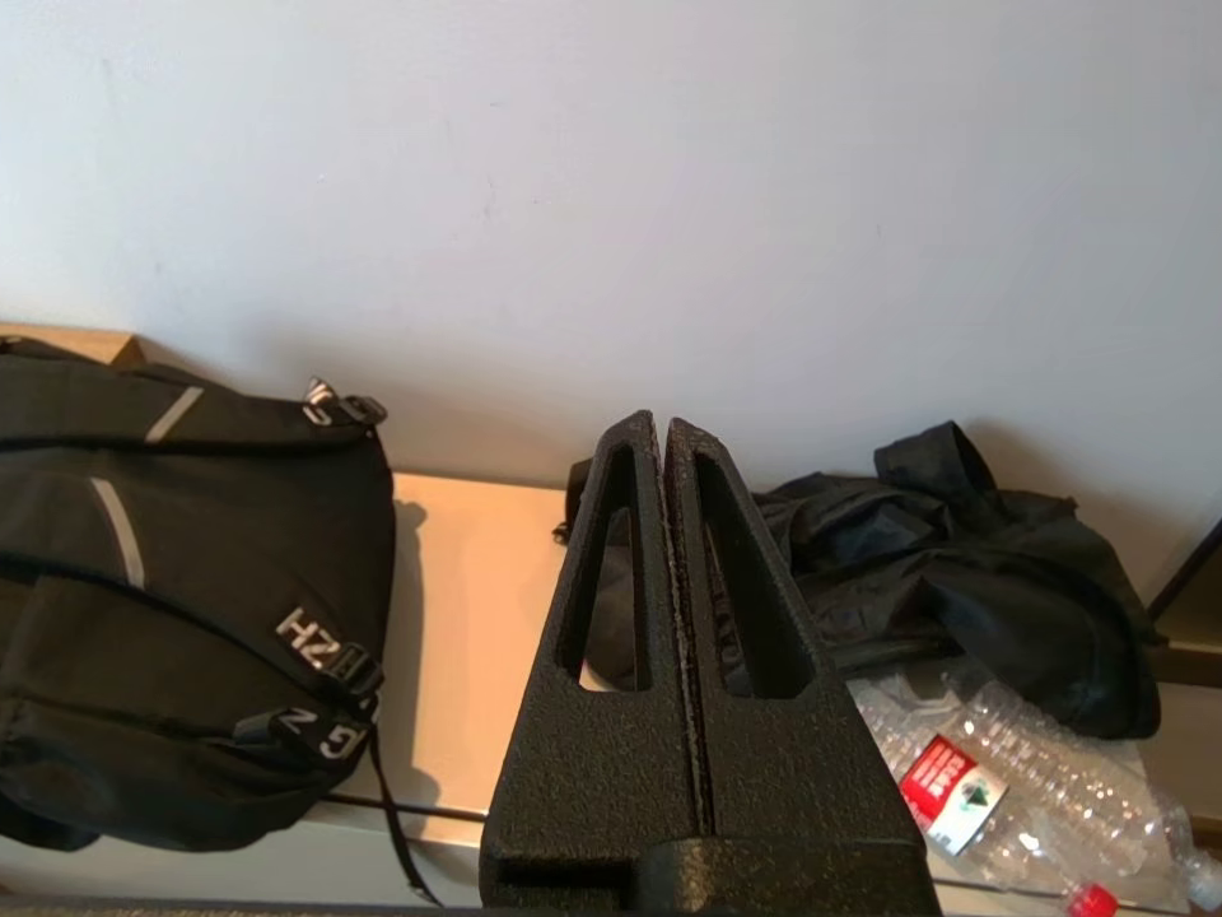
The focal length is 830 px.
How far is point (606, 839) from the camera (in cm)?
7.0
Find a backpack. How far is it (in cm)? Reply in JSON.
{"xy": [71, 572], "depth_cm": 48.6}
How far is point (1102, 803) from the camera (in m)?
0.62
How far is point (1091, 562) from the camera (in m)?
0.64
